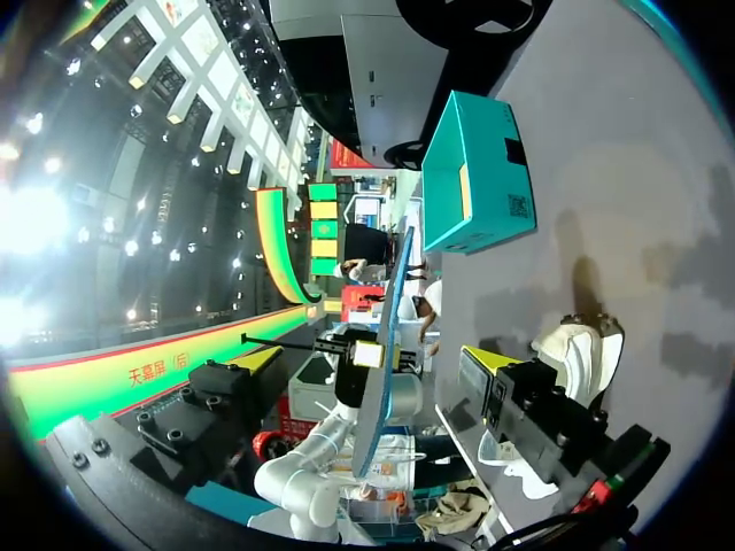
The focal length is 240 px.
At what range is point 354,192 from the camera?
24.377ft

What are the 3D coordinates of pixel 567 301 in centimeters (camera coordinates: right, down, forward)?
(29.6, 5.6, 28.0)

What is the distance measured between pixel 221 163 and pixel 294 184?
8.989 feet

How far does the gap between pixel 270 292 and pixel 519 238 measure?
27.389ft

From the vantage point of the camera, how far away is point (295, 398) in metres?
4.739

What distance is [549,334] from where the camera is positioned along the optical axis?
8.13 inches

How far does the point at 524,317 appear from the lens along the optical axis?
1.311 ft

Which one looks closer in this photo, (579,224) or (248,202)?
(579,224)

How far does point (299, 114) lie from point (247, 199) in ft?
11.769

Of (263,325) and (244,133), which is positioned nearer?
(244,133)

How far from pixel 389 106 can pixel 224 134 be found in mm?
5591

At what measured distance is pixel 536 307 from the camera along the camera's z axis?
362 mm

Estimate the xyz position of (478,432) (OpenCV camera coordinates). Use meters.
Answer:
(0.282, 0.450, 0.493)

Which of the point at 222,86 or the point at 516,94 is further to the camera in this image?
the point at 222,86

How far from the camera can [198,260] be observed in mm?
5072

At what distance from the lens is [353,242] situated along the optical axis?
6.281 m

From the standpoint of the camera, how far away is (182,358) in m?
4.257

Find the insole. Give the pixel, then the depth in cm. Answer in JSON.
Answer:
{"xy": [385, 357], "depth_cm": 20.6}
